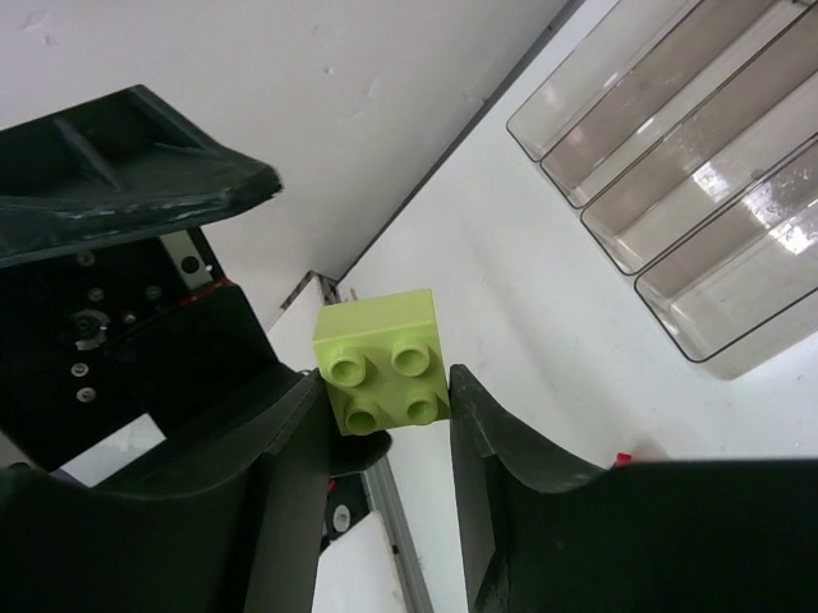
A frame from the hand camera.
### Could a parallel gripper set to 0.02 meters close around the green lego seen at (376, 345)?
no

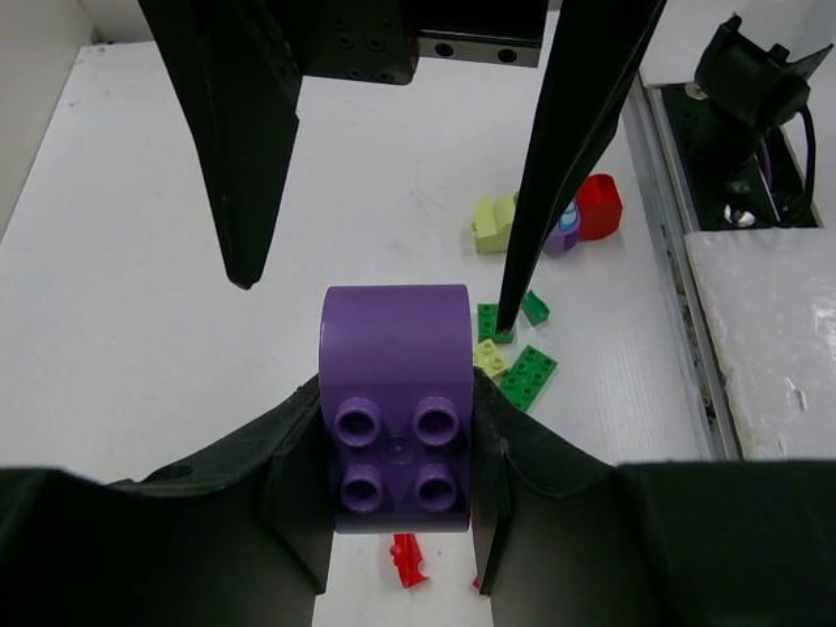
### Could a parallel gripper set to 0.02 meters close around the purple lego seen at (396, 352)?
no

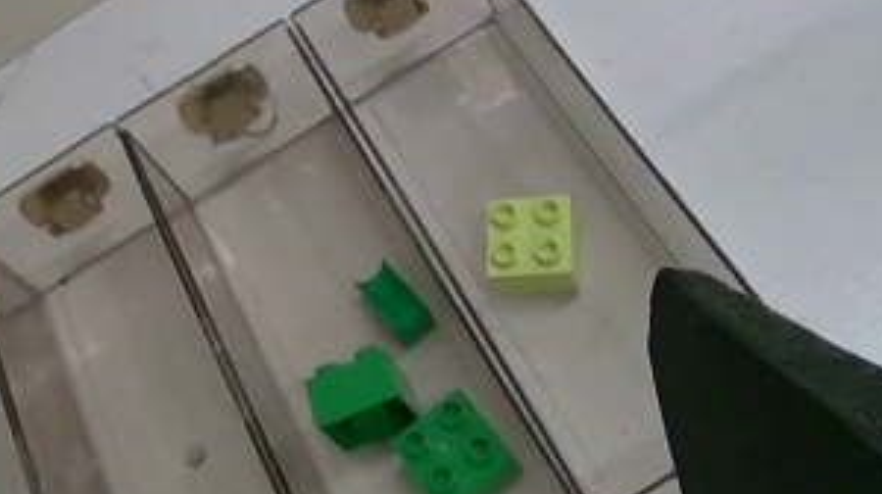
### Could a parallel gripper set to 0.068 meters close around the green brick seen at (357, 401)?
yes

